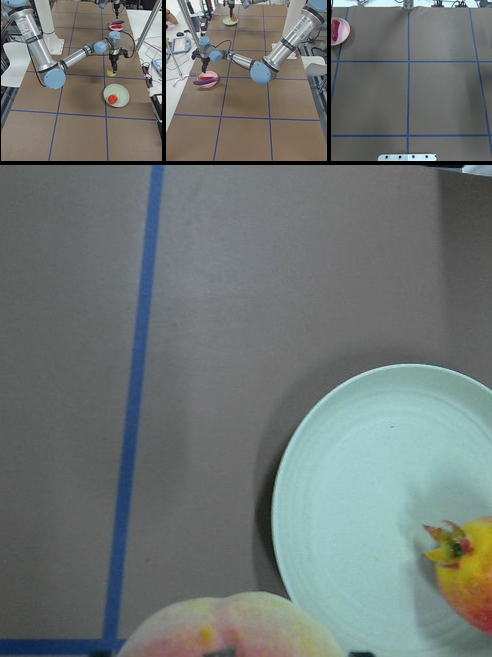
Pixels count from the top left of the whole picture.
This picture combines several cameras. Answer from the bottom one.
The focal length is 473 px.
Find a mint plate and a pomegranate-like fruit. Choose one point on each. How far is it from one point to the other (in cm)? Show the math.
Mint plate: at (364, 503), depth ≈ 35.5 cm
Pomegranate-like fruit: at (481, 575), depth ≈ 31.5 cm
Offset in the image plane ≈ 7.6 cm
Depth offset = 35.5 - 31.5 = 4.0 cm
Distance = √(offset in the image plane² + depth offset²) = √(7.6² + 4.0²) = 8.6 cm
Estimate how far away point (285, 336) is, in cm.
37.4
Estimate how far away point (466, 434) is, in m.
0.378
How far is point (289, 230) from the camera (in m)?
0.390
